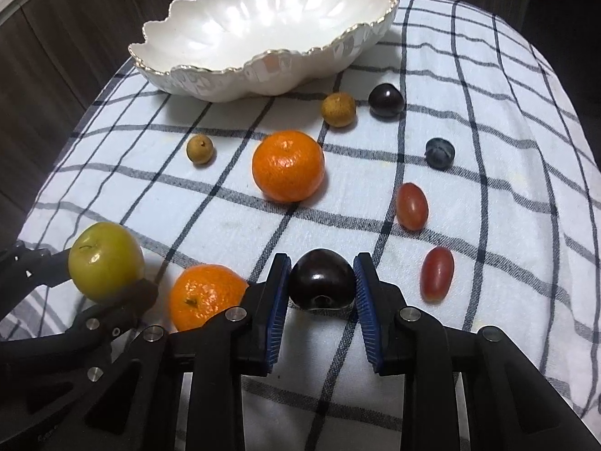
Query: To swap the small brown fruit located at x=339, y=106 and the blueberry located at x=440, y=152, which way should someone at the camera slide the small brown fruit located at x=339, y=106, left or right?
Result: Right
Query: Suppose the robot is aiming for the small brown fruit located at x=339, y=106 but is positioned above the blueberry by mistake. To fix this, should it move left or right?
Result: Left
